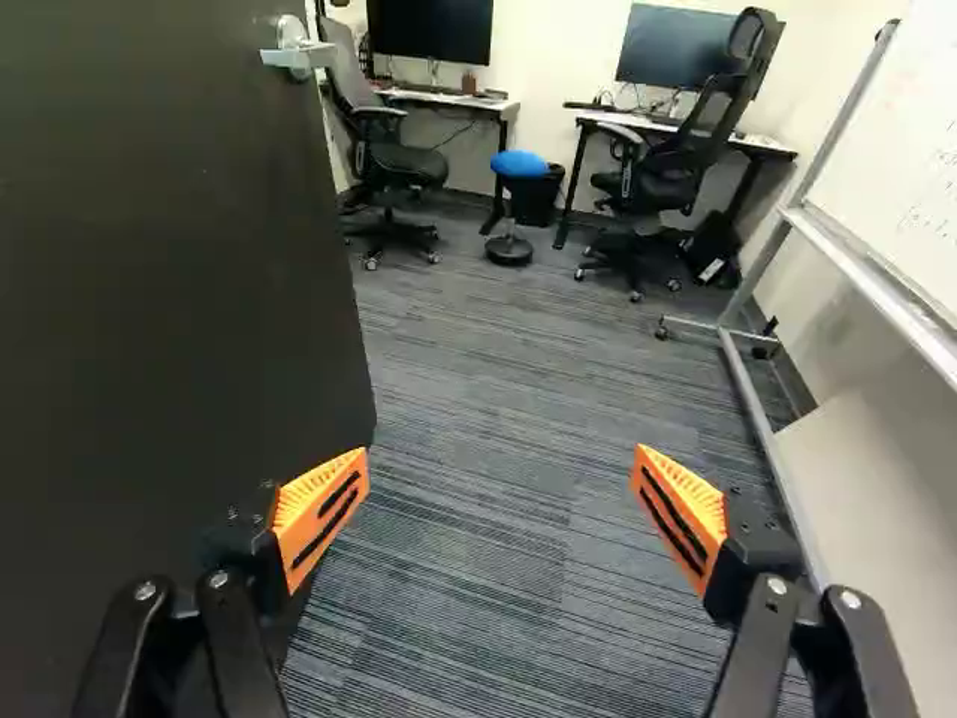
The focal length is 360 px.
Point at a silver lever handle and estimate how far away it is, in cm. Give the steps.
Pixel: (301, 53)
Opposite edges: (276, 38), (325, 67)
Apparent span = √((325 − 276)² + (67 − 38)²) = 57 px
Physical span ≈ 8.5 cm
Depth = focal length × physical span ÷ apparent span = 360 × 8.5 ÷ 57 = 53.7 cm
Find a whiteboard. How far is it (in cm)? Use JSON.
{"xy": [885, 183], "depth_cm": 94.4}
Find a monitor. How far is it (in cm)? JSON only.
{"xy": [450, 30], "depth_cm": 215.2}
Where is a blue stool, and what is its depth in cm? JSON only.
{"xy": [519, 168], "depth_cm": 185.5}
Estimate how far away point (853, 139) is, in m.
1.100
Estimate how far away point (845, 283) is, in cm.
138.3
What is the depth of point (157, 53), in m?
0.345
